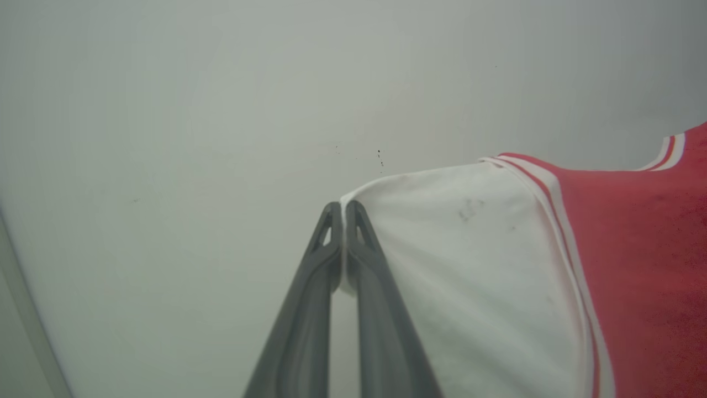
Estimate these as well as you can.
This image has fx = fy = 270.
Find the distance between point <485, 131> and the camera.
A: 583 mm
B: 388 mm
Answer: A
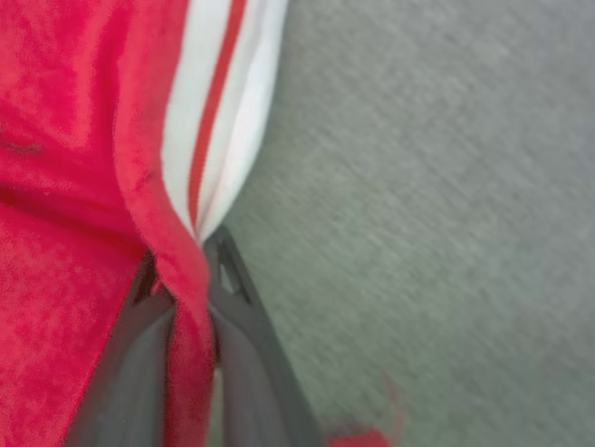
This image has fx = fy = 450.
Find the distance between point <273, 60> and the camera.
A: 101 mm
B: 23 mm
C: 49 mm
Answer: A
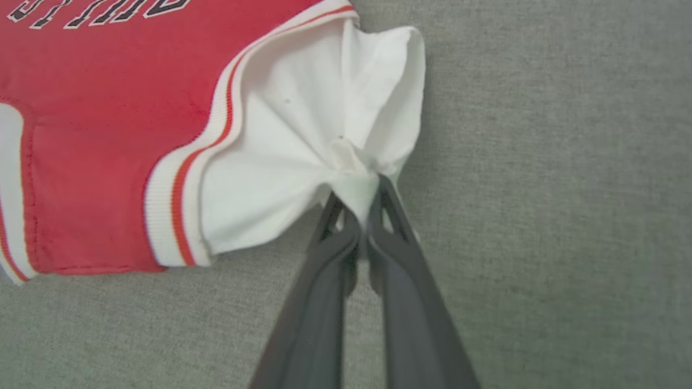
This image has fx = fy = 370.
Find the distance between point <20, 362> and the camera.
A: 426 mm
B: 112 mm
C: 273 mm
D: 175 mm
Answer: D
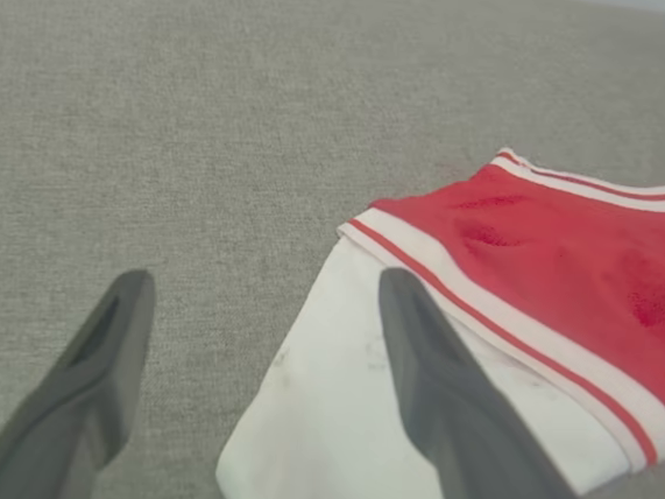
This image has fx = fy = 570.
Find the distance between point <391, 257> and the camera.
A: 209 mm
B: 135 mm
C: 87 mm
Answer: A
